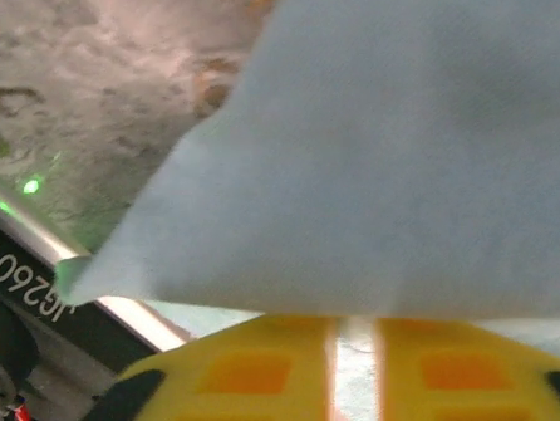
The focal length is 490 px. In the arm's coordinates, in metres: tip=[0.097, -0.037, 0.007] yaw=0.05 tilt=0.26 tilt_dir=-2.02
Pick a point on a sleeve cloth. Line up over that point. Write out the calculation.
Sleeve cloth: pixel (502, 86)
Going straight down, the gripper lands at: (353, 323)
Error right in the image ≈ 0.019 m
Error up in the image ≈ 0.054 m
Image right, in the arm's axes = (cos(yaw), sin(yaw)) = (cos(0.05), sin(0.05)) = (0.999, 0.050)
Image up, in the arm's axes = (-sin(yaw), cos(yaw)) = (-0.050, 0.999)
Move = error right · image right + error up · image up = 0.019 · (0.999, 0.050) + 0.054 · (-0.050, 0.999) = (0.016, 0.055) m
Target = tip + move = (0.097, -0.037) + (0.016, 0.055) = (0.113, 0.018) m
Length of the move = √(0.016² + 0.055²) = 0.057 m
Already lined up (within 0.02 m)? 0.057 ≥ 0.02, so no
